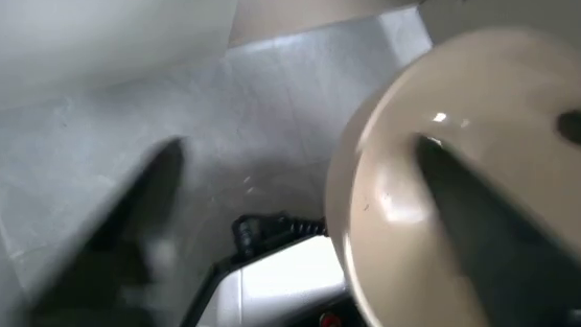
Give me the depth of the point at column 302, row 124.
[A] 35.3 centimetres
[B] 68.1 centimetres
B
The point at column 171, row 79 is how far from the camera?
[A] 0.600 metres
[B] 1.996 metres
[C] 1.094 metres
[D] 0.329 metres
A
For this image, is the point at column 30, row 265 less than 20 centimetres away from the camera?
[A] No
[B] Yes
A
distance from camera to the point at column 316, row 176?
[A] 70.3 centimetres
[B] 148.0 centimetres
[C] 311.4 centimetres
A
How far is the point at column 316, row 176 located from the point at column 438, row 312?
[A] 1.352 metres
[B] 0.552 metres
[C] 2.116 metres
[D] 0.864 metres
B
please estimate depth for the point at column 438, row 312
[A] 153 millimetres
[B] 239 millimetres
A
